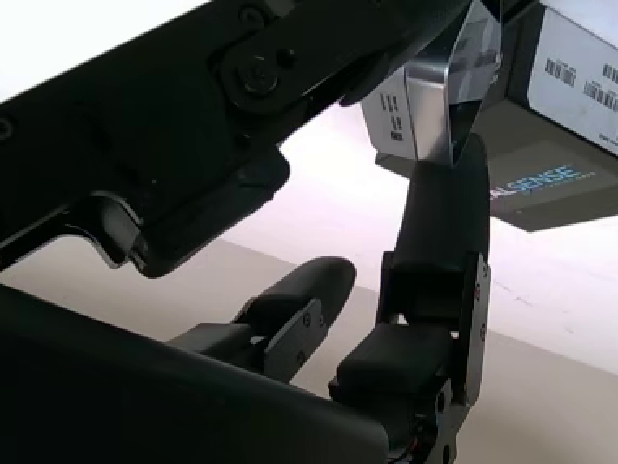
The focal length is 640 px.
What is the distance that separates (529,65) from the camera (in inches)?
8.35

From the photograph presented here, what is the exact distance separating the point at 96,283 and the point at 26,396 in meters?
0.647

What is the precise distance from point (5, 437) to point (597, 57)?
226 mm

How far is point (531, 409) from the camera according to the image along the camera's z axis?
791mm

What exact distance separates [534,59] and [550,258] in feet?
0.921

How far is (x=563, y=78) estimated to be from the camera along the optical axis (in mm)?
216

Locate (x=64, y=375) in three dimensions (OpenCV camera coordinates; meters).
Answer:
(-0.022, 0.013, 0.058)

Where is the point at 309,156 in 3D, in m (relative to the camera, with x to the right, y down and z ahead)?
(0.000, -0.047, 0.401)

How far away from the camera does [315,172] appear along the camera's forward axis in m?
0.425

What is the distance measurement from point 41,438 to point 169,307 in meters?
0.643

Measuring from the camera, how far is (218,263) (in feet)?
2.294

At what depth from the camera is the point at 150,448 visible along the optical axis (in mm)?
64

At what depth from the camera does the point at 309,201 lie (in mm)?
496

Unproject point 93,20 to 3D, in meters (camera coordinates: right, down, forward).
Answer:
(-0.100, -0.098, 0.305)

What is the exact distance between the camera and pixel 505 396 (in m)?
0.783

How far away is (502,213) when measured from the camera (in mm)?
299
